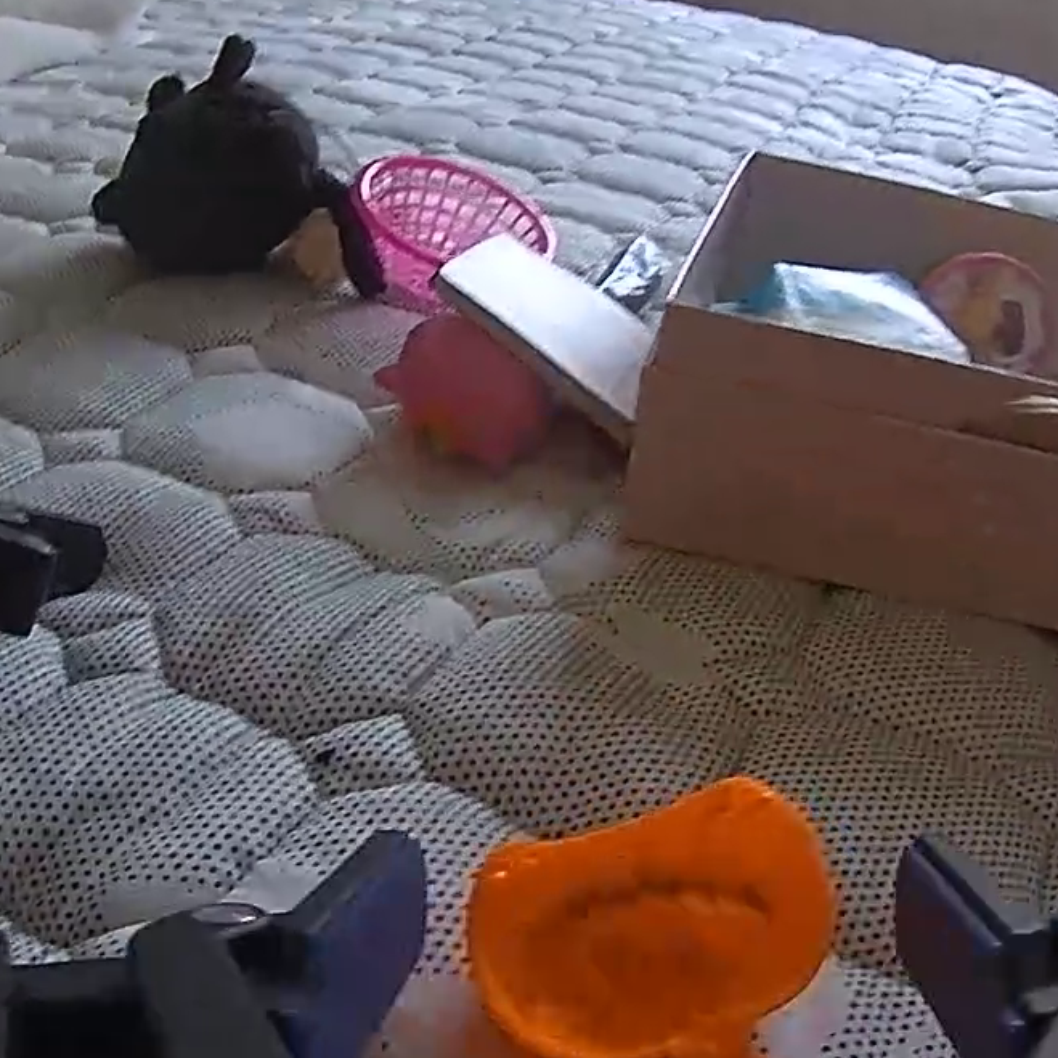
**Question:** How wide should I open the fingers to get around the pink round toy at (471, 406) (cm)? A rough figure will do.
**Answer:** Around 5 centimetres

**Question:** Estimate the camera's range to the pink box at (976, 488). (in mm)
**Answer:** Around 293 millimetres

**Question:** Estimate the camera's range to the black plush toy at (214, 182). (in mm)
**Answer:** Around 403 millimetres

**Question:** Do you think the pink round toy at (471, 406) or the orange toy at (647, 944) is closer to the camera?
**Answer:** The orange toy

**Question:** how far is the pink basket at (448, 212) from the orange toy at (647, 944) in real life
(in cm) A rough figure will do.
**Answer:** Around 34 centimetres

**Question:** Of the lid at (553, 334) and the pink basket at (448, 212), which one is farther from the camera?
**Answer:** The pink basket

